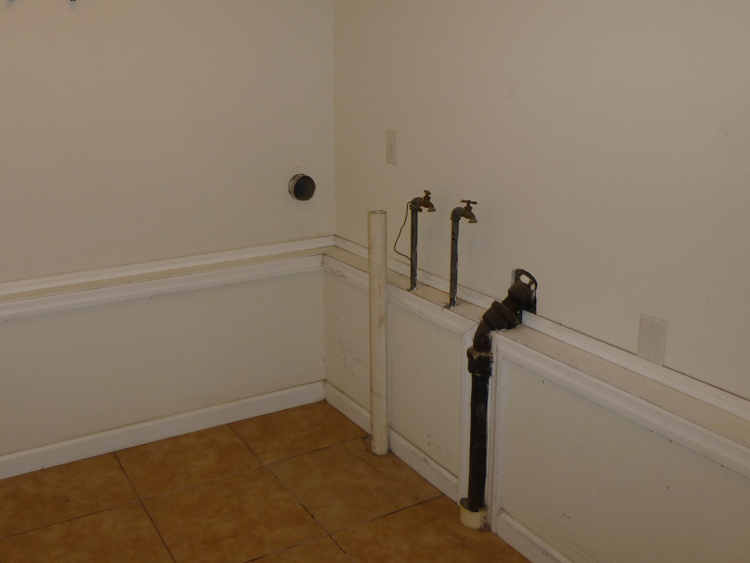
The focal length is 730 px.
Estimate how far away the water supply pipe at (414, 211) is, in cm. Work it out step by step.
Endpoints: (413, 198), (415, 289)
Physical size ≈ 28.9 cm
Size in the image = √((415 − 413)² + (289 − 198)²) = 91 px
Depth = focal length × physical size ÷ size in the image = 730 × 28.9 ÷ 91 = 231.8 cm
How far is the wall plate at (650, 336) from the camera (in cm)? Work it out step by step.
Endpoints: (654, 317), (649, 361)
Physical size ≈ 10.4 cm
Size in the image = √((654 − 649)² + (361 − 317)²) = 44 px
Depth = focal length × physical size ÷ size in the image = 730 × 10.4 ÷ 44 = 172.5 cm
